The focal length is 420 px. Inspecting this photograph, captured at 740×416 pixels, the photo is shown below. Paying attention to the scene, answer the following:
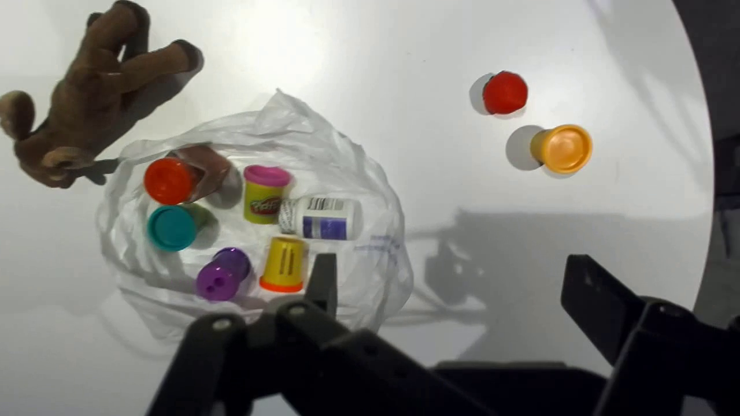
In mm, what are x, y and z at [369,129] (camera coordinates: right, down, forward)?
(-2, -93, 487)

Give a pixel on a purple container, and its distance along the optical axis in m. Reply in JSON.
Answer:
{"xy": [225, 276], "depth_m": 0.464}

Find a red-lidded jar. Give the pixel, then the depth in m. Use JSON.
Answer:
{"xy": [167, 180], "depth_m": 0.392}

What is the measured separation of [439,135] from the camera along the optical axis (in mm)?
487

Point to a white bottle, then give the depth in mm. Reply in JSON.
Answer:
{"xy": [327, 218], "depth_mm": 455}

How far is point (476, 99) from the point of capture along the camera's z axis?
478mm

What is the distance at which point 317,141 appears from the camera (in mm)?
456

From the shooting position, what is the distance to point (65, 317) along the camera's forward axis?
54.2cm

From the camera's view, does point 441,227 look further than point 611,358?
Yes

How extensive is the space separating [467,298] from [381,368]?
0.468m

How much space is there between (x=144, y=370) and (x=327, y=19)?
0.498 meters

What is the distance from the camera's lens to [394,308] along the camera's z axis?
512mm

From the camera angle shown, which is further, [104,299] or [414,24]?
[104,299]

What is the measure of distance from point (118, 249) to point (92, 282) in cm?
11.6

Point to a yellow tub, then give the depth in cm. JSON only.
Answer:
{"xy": [284, 263], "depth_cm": 47.7}

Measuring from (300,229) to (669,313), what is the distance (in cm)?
37.7

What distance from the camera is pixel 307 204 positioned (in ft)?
1.506

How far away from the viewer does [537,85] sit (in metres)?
0.474

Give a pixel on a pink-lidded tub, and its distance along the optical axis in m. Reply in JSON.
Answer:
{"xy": [266, 199], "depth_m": 0.463}

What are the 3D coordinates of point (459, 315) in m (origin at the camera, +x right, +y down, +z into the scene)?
(0.112, 0.134, 0.537)

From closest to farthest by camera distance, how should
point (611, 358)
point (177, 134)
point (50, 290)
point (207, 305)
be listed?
point (611, 358), point (207, 305), point (177, 134), point (50, 290)

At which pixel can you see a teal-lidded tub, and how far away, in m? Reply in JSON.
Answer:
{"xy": [171, 229], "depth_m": 0.459}

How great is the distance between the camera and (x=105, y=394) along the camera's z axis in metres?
0.568
